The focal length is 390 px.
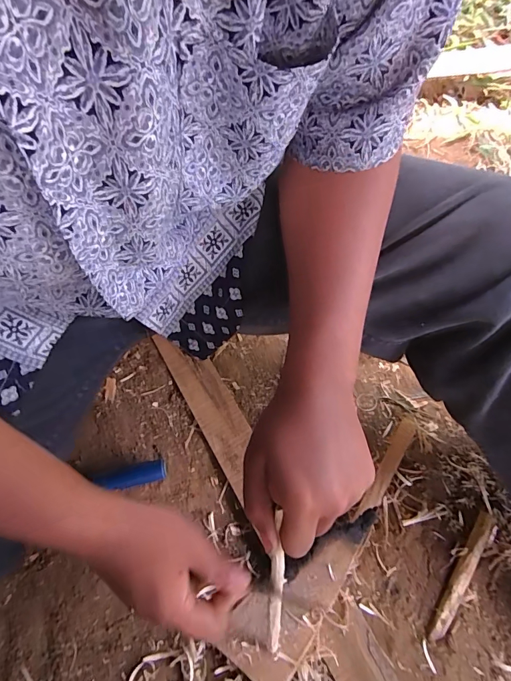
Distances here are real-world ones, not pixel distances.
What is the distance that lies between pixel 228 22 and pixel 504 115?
82.6 centimetres

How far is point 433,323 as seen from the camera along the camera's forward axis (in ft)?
1.169

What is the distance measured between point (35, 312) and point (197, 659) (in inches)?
15.05

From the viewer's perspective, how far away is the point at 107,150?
19.7 centimetres

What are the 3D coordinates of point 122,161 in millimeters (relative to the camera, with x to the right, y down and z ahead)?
(-68, -91, 200)

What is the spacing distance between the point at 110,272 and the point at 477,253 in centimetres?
29.1

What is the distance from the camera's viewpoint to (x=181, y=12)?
0.579ft

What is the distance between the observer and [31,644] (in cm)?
40.7

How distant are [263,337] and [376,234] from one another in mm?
318

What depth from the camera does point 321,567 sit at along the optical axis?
0.436 meters

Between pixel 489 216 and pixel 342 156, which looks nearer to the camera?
pixel 342 156

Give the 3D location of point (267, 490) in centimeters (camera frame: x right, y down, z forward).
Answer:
(0.9, 10.6, 27.9)

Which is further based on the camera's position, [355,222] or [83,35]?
[355,222]

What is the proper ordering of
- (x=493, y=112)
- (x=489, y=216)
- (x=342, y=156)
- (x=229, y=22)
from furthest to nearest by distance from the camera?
(x=493, y=112) > (x=489, y=216) > (x=342, y=156) > (x=229, y=22)

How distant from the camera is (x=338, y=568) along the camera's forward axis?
1.429ft

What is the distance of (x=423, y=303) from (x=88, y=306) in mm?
282

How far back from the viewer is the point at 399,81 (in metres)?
0.242

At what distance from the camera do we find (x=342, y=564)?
437 millimetres

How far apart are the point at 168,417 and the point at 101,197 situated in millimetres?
371

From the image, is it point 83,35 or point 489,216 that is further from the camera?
point 489,216

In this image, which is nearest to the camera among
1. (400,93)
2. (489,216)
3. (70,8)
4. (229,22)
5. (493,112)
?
(70,8)

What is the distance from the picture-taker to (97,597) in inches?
16.89

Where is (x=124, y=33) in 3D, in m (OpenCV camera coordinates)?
(-0.053, -0.125, 0.160)
